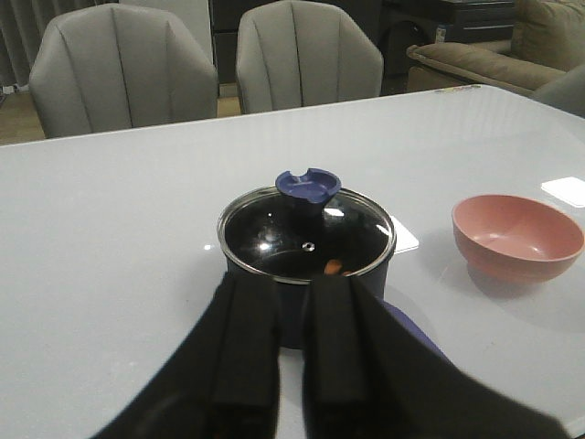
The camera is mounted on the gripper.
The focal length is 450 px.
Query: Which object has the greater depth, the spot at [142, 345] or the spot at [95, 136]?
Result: The spot at [95, 136].
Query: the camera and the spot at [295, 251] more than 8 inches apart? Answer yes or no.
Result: Yes.
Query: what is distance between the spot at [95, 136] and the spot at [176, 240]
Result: Roughly 16.2 inches.
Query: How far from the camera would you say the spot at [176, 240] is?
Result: Roughly 22.4 inches.
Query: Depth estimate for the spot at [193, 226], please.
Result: Roughly 23.5 inches.
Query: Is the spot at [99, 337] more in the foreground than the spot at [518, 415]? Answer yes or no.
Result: No.
